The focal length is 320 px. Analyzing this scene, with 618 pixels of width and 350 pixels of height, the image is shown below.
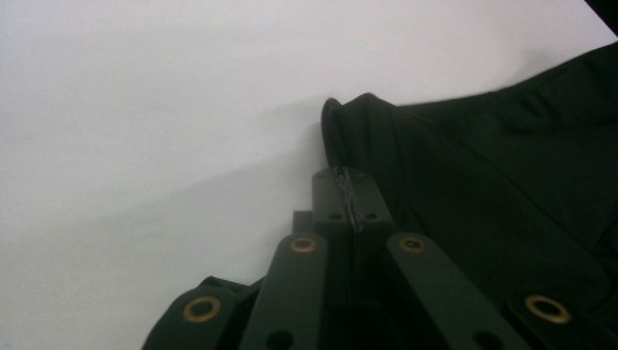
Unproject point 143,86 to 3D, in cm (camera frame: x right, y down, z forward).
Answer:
(-6.6, -3.5, 12.4)

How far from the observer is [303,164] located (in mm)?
137

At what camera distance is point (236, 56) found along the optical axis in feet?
0.49

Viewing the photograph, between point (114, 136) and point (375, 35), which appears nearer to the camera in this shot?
point (114, 136)

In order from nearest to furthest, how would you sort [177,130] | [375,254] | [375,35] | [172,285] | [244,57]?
[375,254]
[172,285]
[177,130]
[244,57]
[375,35]

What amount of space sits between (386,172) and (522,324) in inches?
3.92

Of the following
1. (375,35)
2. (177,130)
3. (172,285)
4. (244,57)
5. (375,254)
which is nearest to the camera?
(375,254)

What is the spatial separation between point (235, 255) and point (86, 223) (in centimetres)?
4.7

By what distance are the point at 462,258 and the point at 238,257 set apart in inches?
4.08

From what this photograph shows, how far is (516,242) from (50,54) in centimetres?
22.6

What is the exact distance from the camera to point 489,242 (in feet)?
0.53

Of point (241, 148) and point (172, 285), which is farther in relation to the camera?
point (241, 148)

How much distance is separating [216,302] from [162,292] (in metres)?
0.05

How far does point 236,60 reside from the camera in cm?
14.7

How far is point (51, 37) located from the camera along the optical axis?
0.12 metres

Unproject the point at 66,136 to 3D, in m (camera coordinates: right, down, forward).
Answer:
(-0.082, -0.013, 0.106)

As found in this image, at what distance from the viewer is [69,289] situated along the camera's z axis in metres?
0.09

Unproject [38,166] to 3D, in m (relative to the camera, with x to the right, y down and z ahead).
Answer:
(-0.086, -0.003, 0.099)

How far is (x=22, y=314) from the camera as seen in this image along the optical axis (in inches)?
3.30

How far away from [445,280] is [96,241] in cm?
9.9

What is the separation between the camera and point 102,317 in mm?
90

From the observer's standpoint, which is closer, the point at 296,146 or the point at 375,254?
the point at 375,254

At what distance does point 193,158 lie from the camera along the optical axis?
12.0 cm
